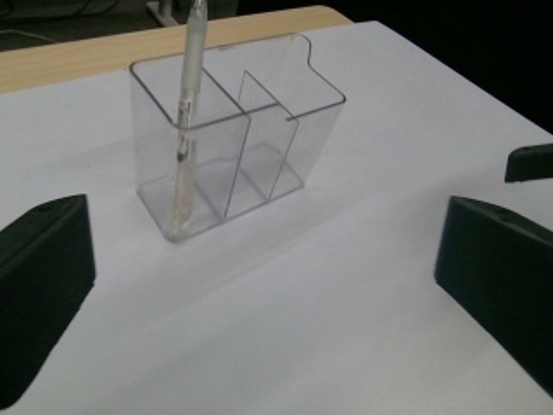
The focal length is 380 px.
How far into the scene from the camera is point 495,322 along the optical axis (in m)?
0.08

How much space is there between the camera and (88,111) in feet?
1.03

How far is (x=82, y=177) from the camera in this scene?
0.27 meters

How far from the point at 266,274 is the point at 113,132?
17.8 centimetres

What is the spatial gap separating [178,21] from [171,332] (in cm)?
180.1

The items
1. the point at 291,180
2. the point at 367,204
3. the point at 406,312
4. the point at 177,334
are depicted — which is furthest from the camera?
the point at 367,204

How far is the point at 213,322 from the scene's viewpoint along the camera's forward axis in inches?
9.00

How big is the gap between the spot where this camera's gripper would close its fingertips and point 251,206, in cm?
17.6

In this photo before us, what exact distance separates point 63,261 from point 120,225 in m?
0.19

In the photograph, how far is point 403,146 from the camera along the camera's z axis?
0.39 meters

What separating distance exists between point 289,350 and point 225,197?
0.10 m

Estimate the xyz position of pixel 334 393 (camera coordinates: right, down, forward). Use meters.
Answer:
(0.033, 0.108, 0.222)

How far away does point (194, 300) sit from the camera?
9.22 inches

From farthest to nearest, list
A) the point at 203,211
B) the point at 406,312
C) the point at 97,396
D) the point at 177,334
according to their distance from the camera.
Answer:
the point at 406,312, the point at 203,211, the point at 177,334, the point at 97,396

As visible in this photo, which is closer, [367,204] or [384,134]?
[367,204]

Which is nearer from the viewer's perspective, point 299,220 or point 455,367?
point 455,367

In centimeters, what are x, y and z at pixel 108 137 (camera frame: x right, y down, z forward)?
(-14.1, -5.9, 30.2)

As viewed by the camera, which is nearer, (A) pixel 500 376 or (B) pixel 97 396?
(B) pixel 97 396

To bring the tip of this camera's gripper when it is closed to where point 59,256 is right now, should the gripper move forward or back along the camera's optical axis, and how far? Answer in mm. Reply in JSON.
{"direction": "back", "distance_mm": 38}

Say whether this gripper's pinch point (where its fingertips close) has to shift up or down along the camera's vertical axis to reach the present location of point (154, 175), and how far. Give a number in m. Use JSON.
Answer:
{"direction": "up", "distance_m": 0.022}

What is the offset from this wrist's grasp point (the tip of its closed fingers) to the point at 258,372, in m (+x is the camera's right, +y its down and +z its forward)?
(-0.010, 0.094, 0.105)

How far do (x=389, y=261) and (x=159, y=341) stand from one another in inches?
6.98

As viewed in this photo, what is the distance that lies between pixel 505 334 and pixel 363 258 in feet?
0.69

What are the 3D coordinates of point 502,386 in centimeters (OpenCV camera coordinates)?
(14.4, 11.5, 25.4)

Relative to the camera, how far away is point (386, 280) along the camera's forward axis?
283 mm

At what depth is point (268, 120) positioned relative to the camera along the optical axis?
21.4 cm

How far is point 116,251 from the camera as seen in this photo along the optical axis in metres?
0.24
